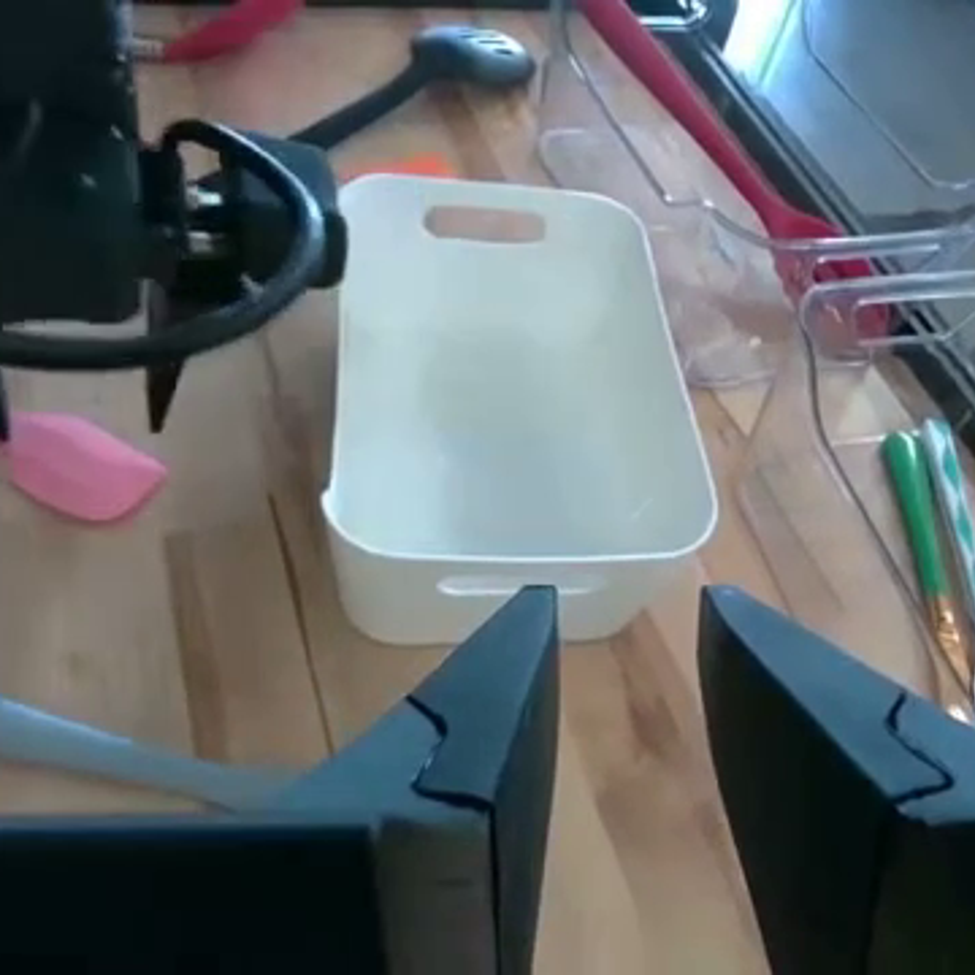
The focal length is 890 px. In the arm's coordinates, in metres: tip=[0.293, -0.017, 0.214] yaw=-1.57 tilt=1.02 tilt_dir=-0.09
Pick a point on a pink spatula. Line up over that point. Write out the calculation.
Pink spatula: at (74, 469)
Where the gripper would land: (492, 957)
Offset right in the picture ~ -0.179 m
Offset up in the picture ~ 0.169 m
Picture right, in the arm's axes = (cos(yaw), sin(yaw)) = (cos(-1.57), sin(-1.57)) = (0.001, -1.000)
Picture up, in the arm's axes = (-sin(yaw), cos(yaw)) = (1.000, 0.001)
Move = offset right * picture right + offset up * picture up = -0.179 * (0.001, -1.000) + 0.169 * (1.000, 0.001) = (0.169, 0.179) m
Target = tip + move = (0.293, -0.017) + (0.169, 0.179) = (0.462, 0.162) m
Length of the move = sqrt(0.169**2 + 0.179**2) = 0.246 m
Lined up before the move (within 0.02 m)? 0.246 >= 0.02, so no
